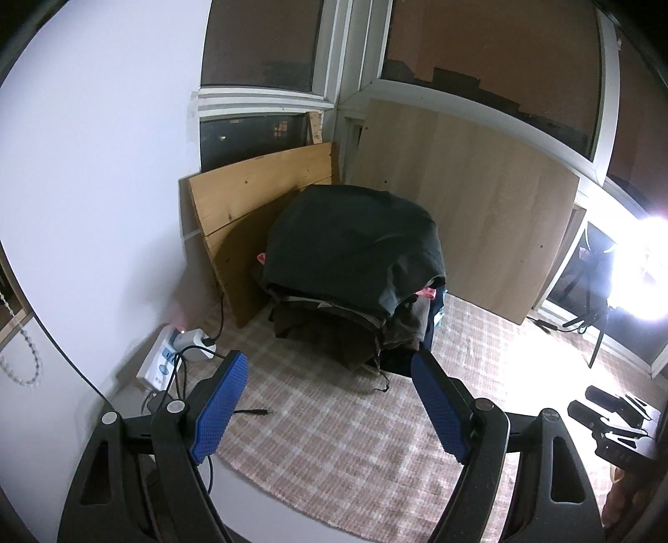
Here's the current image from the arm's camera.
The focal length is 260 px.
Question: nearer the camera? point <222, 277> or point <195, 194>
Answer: Point <195, 194>

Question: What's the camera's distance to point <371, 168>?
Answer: 60.0 centimetres

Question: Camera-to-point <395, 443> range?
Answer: 29.7 centimetres

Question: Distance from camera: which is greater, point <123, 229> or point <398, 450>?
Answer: Point <398, 450>

